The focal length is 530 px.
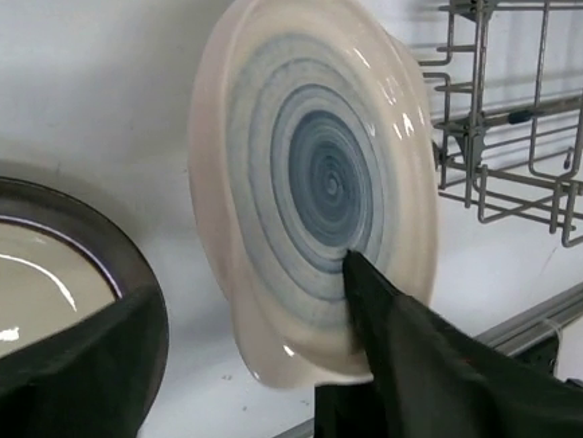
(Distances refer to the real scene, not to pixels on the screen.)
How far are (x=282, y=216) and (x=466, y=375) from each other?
152 millimetres

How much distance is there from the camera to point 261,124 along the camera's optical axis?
0.721ft

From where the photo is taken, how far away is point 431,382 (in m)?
0.104

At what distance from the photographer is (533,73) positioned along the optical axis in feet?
1.795

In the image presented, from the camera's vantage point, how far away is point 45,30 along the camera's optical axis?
28.9 cm

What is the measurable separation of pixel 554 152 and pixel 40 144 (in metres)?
0.531

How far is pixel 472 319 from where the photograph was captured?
2.011 feet

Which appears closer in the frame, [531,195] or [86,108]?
[86,108]

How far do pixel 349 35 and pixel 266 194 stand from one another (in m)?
0.096

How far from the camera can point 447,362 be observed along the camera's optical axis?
93mm

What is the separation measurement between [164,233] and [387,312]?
0.589 ft

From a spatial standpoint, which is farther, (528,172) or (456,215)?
(528,172)

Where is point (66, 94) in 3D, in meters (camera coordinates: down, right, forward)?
(-0.071, -0.128, 0.303)

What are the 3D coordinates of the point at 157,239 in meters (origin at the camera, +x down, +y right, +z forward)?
(0.014, -0.090, 0.358)

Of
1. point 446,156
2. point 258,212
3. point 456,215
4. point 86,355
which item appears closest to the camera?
point 86,355

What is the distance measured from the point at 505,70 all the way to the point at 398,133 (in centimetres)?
29.3

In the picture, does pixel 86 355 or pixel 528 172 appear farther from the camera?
pixel 528 172

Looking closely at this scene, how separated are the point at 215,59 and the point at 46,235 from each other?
170 millimetres

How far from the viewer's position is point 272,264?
22.1cm

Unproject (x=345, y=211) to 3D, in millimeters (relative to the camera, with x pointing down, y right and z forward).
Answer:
(-3, 27, 265)

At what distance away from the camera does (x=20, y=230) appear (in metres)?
0.290

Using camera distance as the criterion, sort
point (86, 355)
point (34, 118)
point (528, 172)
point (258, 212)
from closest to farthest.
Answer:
point (86, 355) < point (258, 212) < point (34, 118) < point (528, 172)

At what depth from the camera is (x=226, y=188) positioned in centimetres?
17.8
